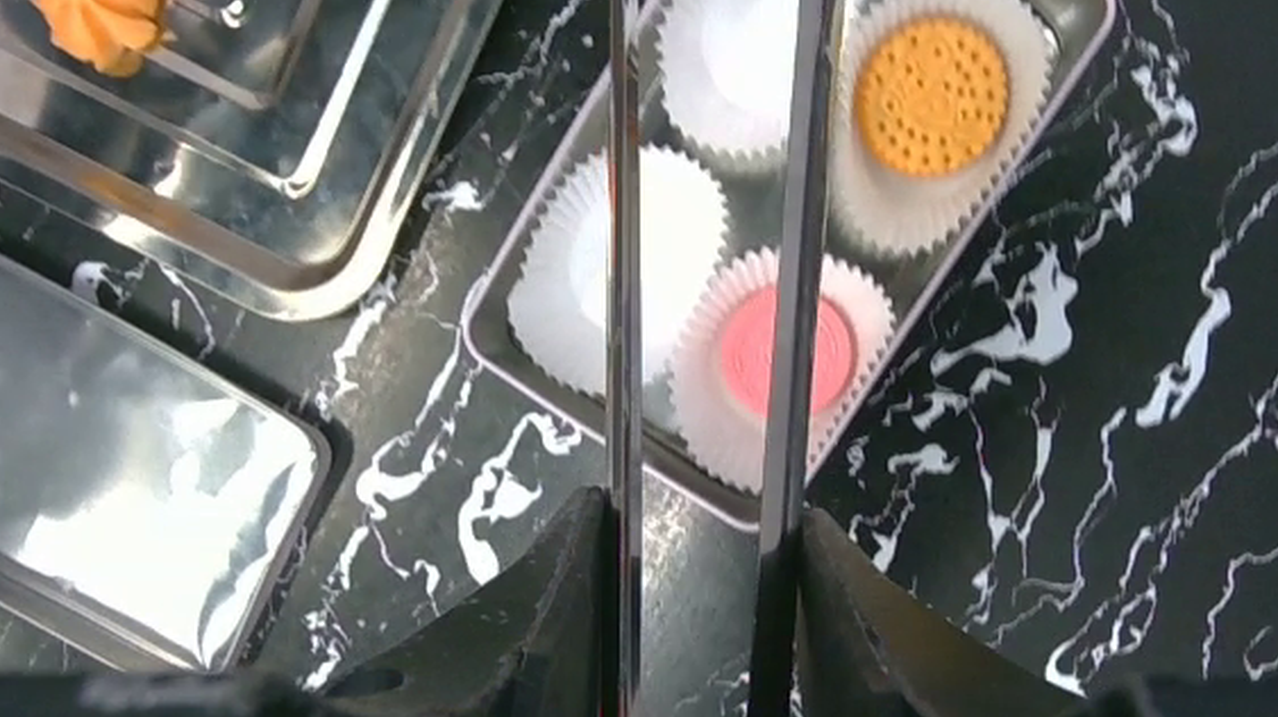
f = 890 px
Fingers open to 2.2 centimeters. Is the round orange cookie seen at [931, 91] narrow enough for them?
No
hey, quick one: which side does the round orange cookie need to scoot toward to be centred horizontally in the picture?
Left
